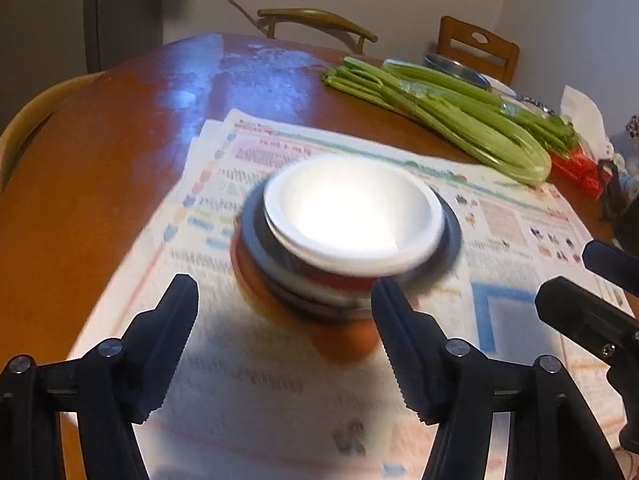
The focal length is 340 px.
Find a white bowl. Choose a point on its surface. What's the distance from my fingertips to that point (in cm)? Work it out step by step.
Where the fingertips would meet: at (287, 280), depth ≈ 13.1 cm
White bowl: at (322, 200), depth ≈ 22.5 cm
Forward = object depth - fingertip depth = 22.5 - 13.1 = 9.4 cm
Right of the fingertips ≈ 2.3 cm
Down from the fingertips ≈ -3.0 cm
Distance = √(forward² + right² + down²) = √(9.4² + 2.3² + (-3.0)²) = 10.1 cm
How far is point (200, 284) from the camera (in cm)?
22.9
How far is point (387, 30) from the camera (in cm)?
132.5
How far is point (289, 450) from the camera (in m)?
0.152
